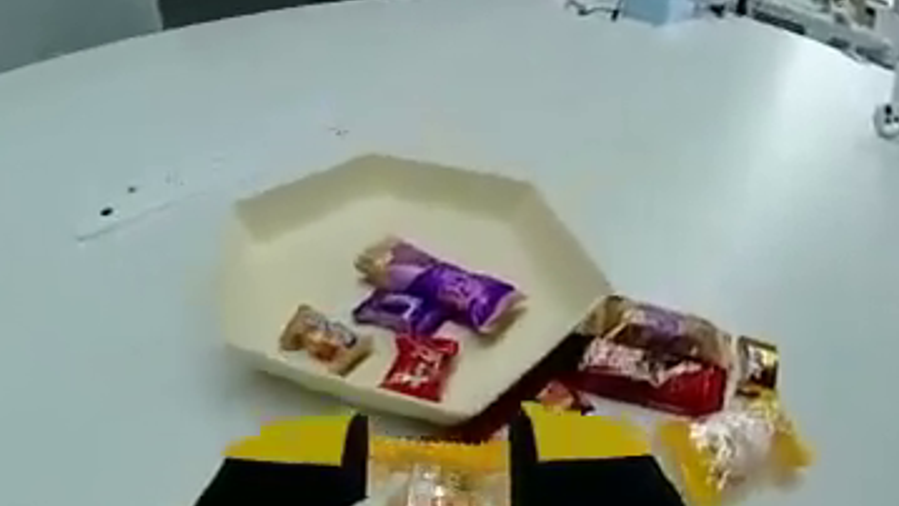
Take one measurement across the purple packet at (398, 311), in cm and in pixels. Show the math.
Actual span ≈ 4.2 cm
Opposite edges: (362, 302), (441, 323)
Span in pixels = √((441 − 362)² + (323 − 302)²) = 82 px
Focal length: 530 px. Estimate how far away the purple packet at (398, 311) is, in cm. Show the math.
Distance from the camera = focal length × actual span ÷ span in pixels = 530 × 4.2 ÷ 82 = 27.1 cm
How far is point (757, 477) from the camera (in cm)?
17.1
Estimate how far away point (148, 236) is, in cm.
31.8
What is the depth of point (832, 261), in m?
0.326
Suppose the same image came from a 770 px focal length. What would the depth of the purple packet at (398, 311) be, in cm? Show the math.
Distance from the camera = focal length × actual span ÷ span in pixels = 770 × 4.2 ÷ 82 = 39.4 cm
